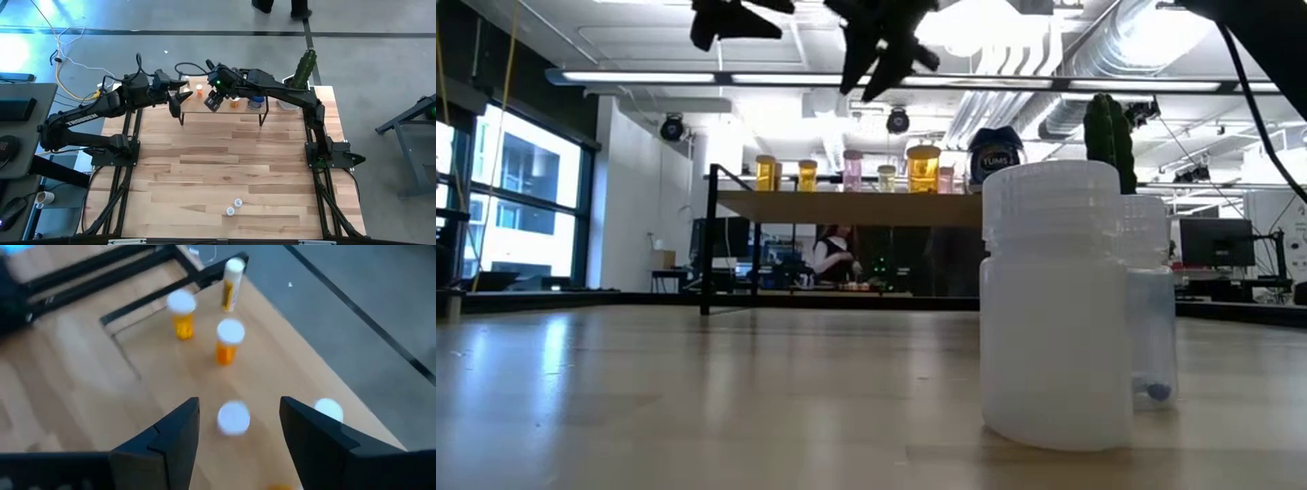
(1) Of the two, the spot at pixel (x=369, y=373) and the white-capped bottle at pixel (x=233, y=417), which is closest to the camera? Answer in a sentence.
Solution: The white-capped bottle at pixel (x=233, y=417) is the nearer one.
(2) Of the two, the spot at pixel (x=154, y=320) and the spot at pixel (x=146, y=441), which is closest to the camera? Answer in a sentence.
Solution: The spot at pixel (x=146, y=441) is the nearer one.
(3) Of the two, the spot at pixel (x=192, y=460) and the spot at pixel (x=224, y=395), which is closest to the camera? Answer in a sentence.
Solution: The spot at pixel (x=192, y=460) is the nearer one.
